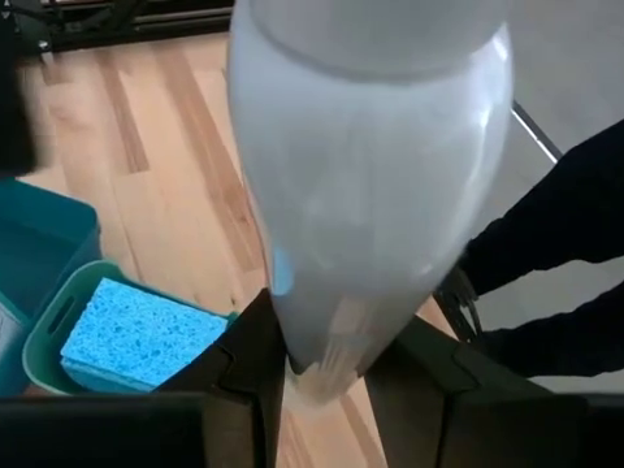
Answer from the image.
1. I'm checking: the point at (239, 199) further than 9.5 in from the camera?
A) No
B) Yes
B
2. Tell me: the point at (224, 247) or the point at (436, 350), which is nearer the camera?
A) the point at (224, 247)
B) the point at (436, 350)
B
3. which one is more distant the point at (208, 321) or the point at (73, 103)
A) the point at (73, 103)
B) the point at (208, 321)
A
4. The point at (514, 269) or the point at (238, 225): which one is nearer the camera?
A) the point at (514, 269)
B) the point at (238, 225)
B
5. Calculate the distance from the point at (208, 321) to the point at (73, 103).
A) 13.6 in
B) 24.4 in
A
